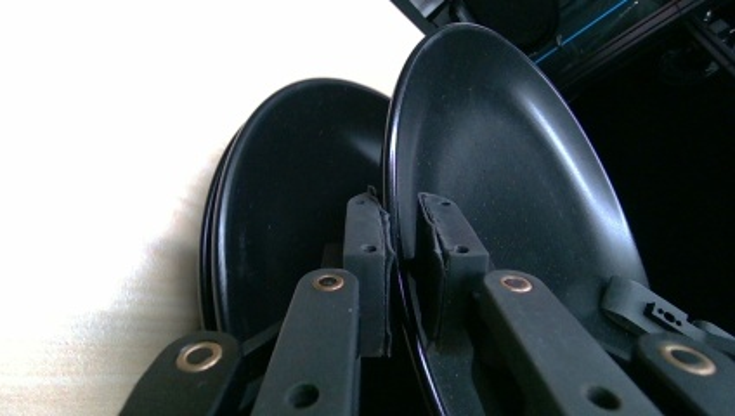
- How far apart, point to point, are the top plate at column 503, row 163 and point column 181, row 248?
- Approximately 15.7 cm.
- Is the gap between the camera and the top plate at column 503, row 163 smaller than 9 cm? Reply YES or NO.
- NO
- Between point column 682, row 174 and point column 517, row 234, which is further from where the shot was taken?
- That would be point column 682, row 174.
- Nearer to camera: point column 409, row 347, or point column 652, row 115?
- Point column 409, row 347.
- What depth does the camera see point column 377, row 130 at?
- Its depth is about 21.1 cm.
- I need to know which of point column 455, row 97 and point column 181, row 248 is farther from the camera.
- The farther one is point column 455, row 97.
